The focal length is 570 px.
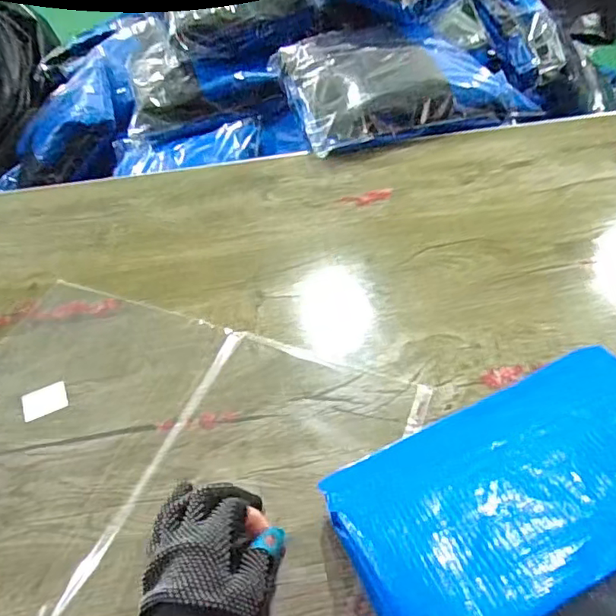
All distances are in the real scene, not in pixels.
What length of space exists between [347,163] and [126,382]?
382 mm

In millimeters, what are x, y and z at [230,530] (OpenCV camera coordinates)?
(-54, 154, 393)

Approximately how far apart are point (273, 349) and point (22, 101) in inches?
61.48

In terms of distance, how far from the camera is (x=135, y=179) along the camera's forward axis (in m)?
0.736

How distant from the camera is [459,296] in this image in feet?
1.887

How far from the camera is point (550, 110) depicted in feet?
2.895

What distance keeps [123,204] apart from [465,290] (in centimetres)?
43.0

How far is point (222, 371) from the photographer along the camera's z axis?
0.539 m

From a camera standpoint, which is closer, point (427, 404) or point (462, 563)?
point (462, 563)

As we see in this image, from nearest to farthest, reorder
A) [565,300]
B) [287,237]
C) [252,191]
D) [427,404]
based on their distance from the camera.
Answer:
1. [427,404]
2. [565,300]
3. [287,237]
4. [252,191]

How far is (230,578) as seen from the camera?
0.374m

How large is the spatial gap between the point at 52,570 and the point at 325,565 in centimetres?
20.8

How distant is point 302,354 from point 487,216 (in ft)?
0.906

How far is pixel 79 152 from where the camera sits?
106.4 cm

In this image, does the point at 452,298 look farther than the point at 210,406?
Yes

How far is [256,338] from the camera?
1.833 ft

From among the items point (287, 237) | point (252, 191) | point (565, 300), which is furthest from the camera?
point (252, 191)

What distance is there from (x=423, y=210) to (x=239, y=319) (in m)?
0.247

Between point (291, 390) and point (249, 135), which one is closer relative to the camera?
point (291, 390)

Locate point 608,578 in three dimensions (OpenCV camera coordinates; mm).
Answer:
(162, 146, 306)

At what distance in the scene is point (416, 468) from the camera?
0.406m

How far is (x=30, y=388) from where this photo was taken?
0.547m

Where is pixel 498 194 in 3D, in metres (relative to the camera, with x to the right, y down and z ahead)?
(0.222, -0.133, 0.662)
